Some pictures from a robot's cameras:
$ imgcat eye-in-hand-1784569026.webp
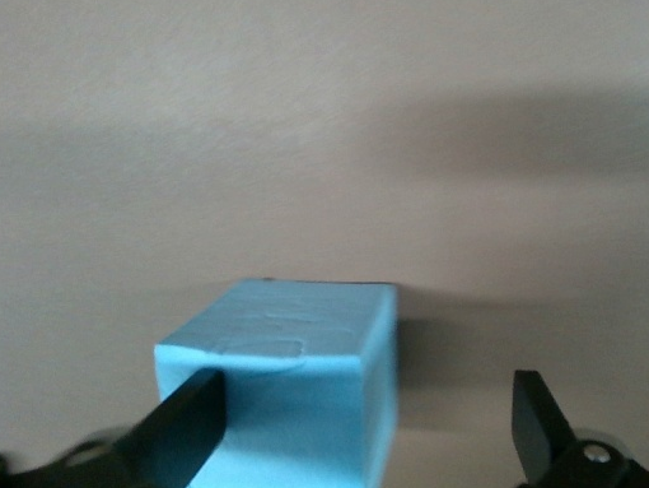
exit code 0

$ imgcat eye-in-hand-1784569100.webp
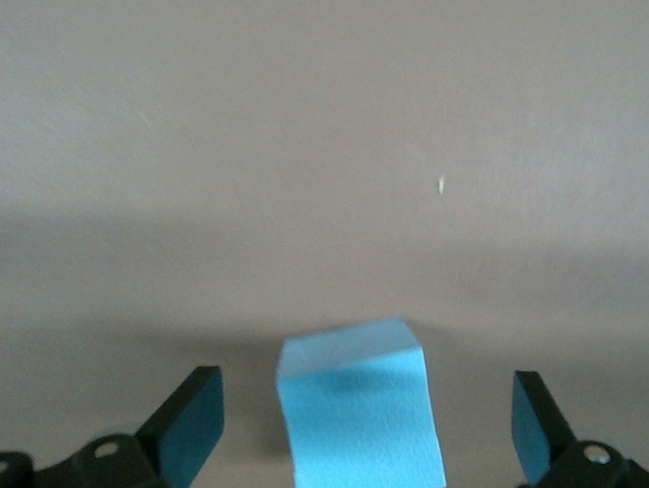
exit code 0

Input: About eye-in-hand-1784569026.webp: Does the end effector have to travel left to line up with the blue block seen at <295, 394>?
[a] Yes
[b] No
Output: a
